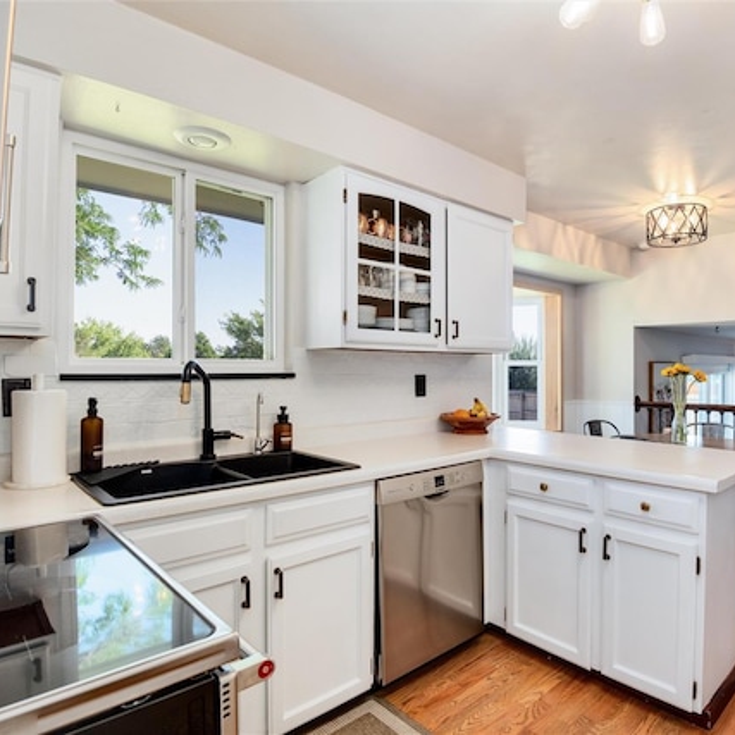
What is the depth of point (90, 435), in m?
1.806
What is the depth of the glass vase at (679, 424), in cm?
341.8
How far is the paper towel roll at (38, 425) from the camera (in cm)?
162.9
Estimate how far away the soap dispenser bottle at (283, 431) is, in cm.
230.3
